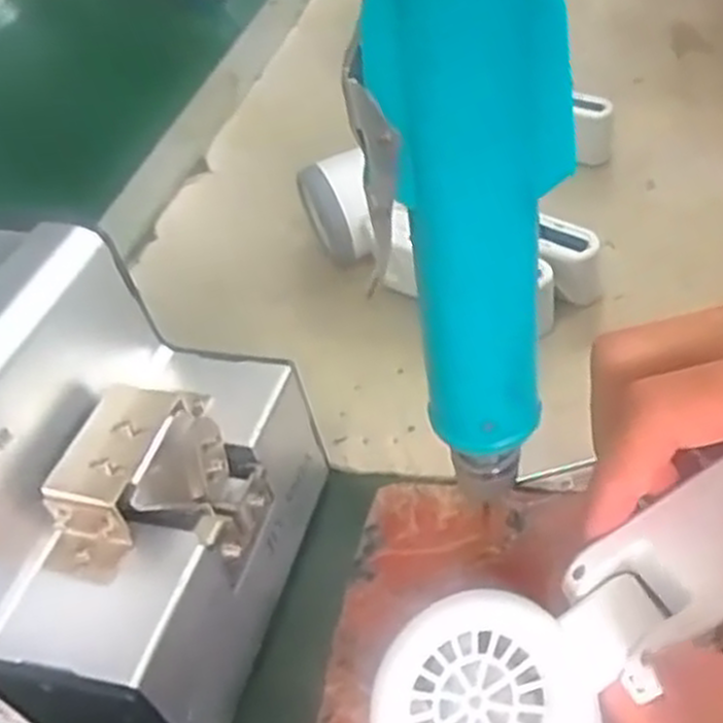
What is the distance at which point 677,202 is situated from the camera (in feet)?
1.50

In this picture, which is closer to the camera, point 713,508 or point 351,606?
point 713,508

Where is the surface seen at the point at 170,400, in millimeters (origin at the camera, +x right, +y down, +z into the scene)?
(-63, 11, 306)

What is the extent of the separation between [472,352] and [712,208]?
28.7 centimetres

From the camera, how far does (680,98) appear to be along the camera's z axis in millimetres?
518

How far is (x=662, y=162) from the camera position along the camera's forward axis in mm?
477

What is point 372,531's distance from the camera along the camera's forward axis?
1.066 feet

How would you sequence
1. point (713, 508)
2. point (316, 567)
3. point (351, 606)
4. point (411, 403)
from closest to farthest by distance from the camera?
point (713, 508) < point (351, 606) < point (316, 567) < point (411, 403)

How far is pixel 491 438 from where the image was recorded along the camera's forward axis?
25.3 centimetres

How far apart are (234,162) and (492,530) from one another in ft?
1.09

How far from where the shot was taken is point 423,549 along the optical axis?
31.6 centimetres

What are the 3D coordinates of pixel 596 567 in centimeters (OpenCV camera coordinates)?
(7.0, 5.9, 24.2)

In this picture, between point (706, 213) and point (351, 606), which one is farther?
point (706, 213)

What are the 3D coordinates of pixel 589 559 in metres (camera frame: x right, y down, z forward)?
(0.068, 0.057, 0.243)

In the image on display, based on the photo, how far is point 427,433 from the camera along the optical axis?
394 mm

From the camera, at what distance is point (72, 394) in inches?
12.27

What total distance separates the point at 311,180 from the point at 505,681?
0.31m

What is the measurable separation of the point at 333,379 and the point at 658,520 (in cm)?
21.2

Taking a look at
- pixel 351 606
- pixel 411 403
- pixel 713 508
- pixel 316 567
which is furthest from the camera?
pixel 411 403

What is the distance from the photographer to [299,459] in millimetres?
359

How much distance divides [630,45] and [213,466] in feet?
1.45

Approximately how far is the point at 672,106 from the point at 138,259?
0.35m
